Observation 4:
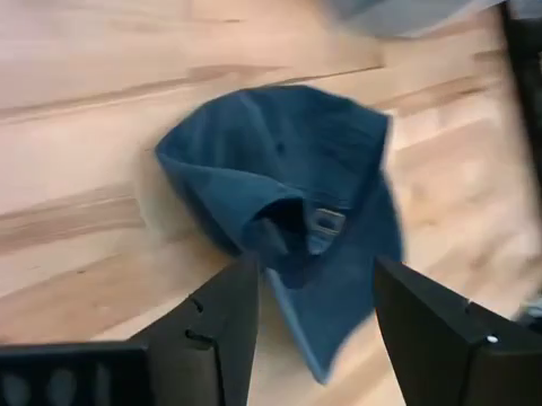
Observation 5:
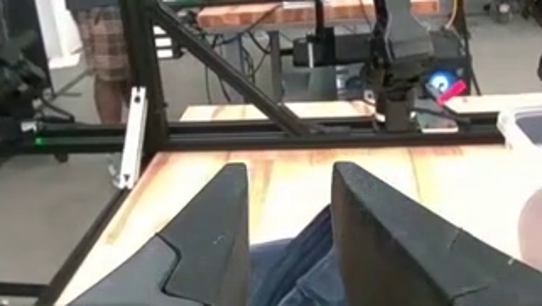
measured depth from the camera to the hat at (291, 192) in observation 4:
0.220 meters
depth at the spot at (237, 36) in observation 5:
1.918 meters
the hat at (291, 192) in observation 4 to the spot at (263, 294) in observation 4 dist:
0.115 meters
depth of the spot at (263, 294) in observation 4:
0.299 meters
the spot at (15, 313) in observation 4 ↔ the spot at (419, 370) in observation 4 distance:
0.228 meters
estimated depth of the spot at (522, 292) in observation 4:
0.522 meters
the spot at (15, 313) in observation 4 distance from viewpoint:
0.215 meters
